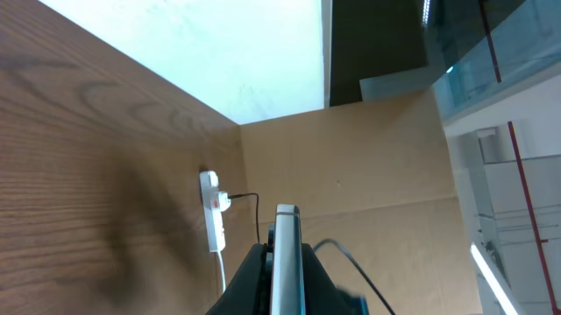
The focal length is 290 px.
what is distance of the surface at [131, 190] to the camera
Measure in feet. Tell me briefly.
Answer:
The camera is 1.5 feet from the surface at [131, 190].
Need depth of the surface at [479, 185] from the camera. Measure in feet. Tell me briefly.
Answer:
9.2 feet.
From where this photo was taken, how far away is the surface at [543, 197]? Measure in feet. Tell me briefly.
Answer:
Estimated at 7.8 feet.
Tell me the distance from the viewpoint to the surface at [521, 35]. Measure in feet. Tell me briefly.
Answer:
8.1 feet, roughly.
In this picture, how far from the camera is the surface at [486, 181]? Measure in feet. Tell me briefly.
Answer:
I'd estimate 8.9 feet.
